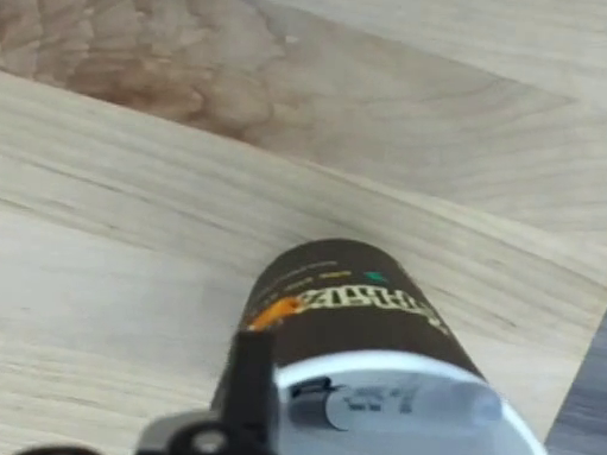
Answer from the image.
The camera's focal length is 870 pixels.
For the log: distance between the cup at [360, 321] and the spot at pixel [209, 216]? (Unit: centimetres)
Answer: 9.0 centimetres
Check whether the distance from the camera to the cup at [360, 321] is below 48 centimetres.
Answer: Yes
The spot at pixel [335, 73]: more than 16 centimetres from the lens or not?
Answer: Yes
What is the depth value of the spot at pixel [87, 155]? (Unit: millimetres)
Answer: 271 millimetres
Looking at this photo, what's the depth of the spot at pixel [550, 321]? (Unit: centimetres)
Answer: 29.6 centimetres
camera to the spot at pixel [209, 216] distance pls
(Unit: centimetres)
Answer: 27.9 centimetres
